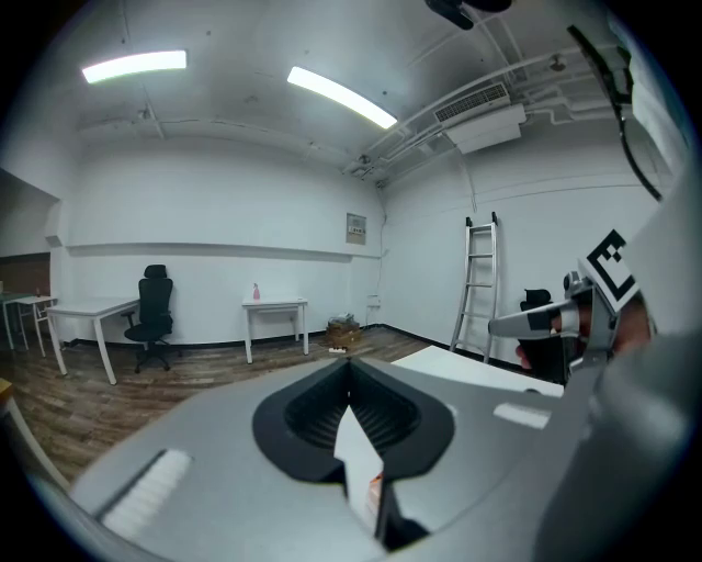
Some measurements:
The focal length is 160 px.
The camera is separated from the surface at (289, 183) by 2.0 meters.
The camera is separated from the surface at (351, 164) by 2.2 meters.
The camera is separated from the surface at (325, 227) by 2.4 meters.
The camera is separated from the surface at (195, 294) by 1.6 meters.
The camera is separated from the surface at (355, 244) by 2.7 meters.
The camera is separated from the surface at (328, 278) by 2.5 meters.
